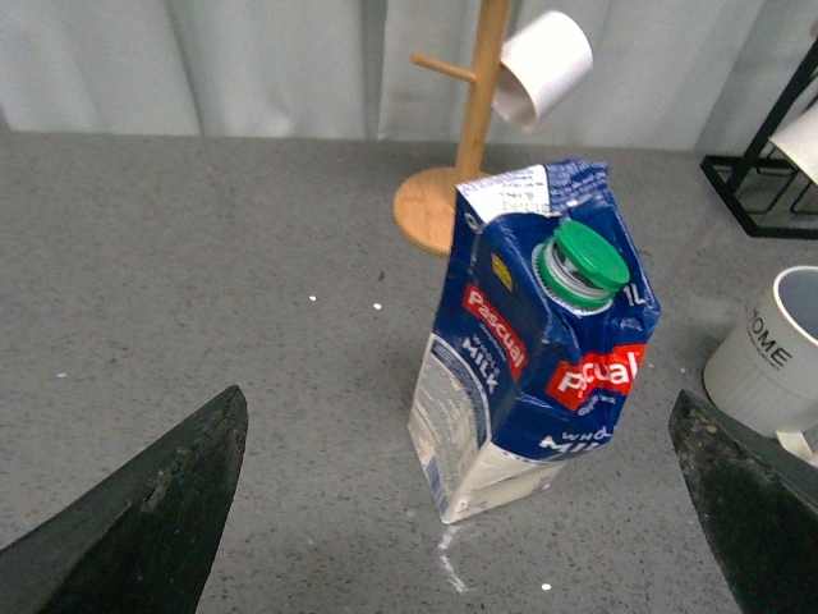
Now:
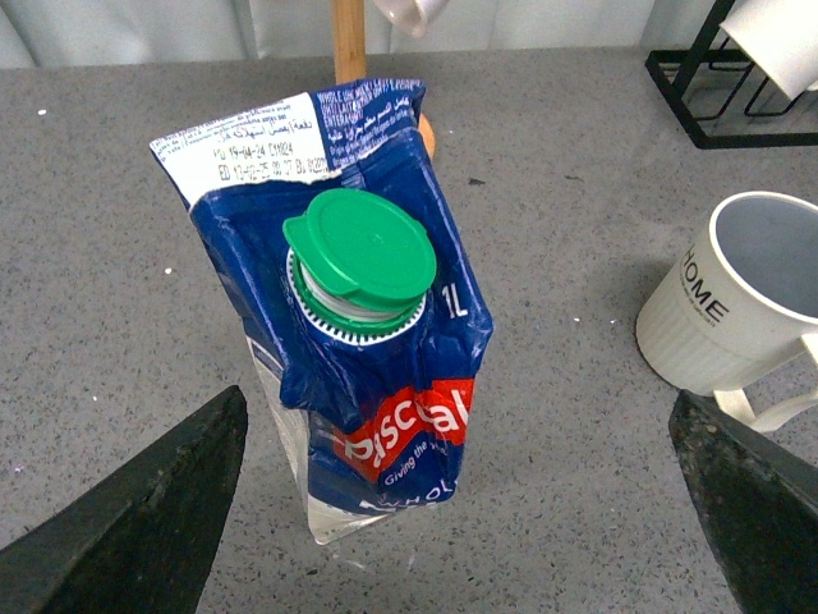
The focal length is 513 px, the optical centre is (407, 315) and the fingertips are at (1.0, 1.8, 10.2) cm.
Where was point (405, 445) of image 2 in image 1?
[589, 393]
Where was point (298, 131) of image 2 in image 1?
[537, 186]
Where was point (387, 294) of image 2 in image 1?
[611, 279]
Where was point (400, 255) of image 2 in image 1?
[611, 259]
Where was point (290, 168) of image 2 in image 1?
[533, 207]
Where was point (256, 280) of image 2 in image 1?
[527, 266]
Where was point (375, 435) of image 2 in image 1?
[581, 374]
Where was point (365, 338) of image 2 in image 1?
[582, 310]
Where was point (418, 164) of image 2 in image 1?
[613, 211]
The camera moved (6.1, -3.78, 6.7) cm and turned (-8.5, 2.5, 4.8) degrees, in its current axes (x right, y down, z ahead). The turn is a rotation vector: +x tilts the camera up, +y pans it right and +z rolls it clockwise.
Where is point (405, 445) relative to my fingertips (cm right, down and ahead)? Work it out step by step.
Same point in image 1: (589, 393)
Lens distortion: small
Without the rotation = (589, 393) rotated by (8.5, -2.5, -4.8) degrees = (565, 302)
Shift in x = 565 - 405 = 160 px
Pixels from centre = 565 - 407 = 158 px
Depth = (focal length × move right - pixels from centre × move ahead) / shift = (513 × 6.1 - 158 × 6.7) / 160 = (3129.3 - 1058.6) / 160 = 2070.7 / 160 = 12.9 cm
Right of the camera = (x - centre x) × depth / focal length = (405 - 407) × 12.9 / 513 = -0.1 cm
Down from the camera = (y - centre y) × depth / focal length = (445 - 315) × 12.9 / 513 = 3.3 cm
Offset = (right, down, depth) - fingertips = (-0.1, 3.3, 12.9) - (1.0, 1.8, 10.2) = (-1.1, 1.5, 2.7) cm
Between the fingers? no
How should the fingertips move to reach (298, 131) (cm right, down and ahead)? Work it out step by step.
Same point in image 1: (537, 186)
Lens distortion: small
Without the rotation = (537, 186) rotated by (8.5, -2.5, -4.8) degrees = (505, 93)
Shift in x = 505 - 298 = 207 px
Pixels from centre = 505 - 407 = 98 px
Depth = (focal length × move right - pixels from centre × move ahead) / shift = (513 × 6.1 - 98 × 6.7) / 207 = (3129.3 - 656.6) / 207 = 2472.7 / 207 = 11.9 cm
Right of the camera = (x - centre x) × depth / focal length = (298 - 407) × 11.9 / 513 = -2.5 cm
Down from the camera = (y - centre y) × depth / focal length = (131 - 315) × 11.9 / 513 = -4.3 cm
Offset = (right, down, depth) - fingertips = (-2.5, -4.3, 11.9) - (1.0, 1.8, 10.2) = (-3.5, -6.1, 1.7) cm
Between the fingers? no
